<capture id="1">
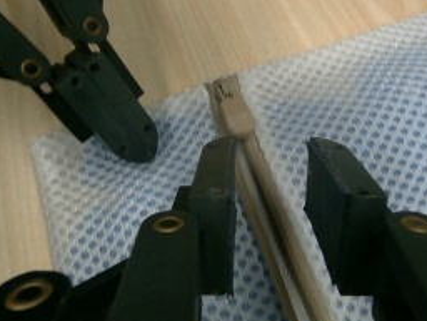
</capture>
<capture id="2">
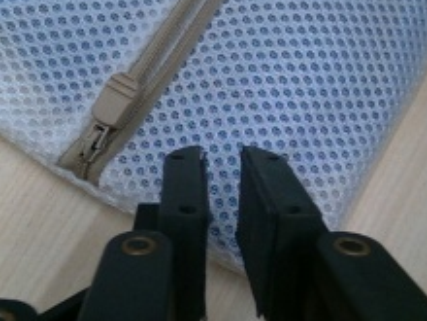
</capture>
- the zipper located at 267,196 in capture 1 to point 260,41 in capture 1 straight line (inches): 3.2
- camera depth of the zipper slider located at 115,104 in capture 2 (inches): 5.1
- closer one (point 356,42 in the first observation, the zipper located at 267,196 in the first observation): zipper located at 267,196 in the first observation
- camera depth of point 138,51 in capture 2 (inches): 5.7
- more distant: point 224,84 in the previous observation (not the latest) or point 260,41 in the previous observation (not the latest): point 260,41 in the previous observation (not the latest)
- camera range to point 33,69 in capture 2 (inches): 5.5
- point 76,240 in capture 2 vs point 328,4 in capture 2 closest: point 76,240 in capture 2
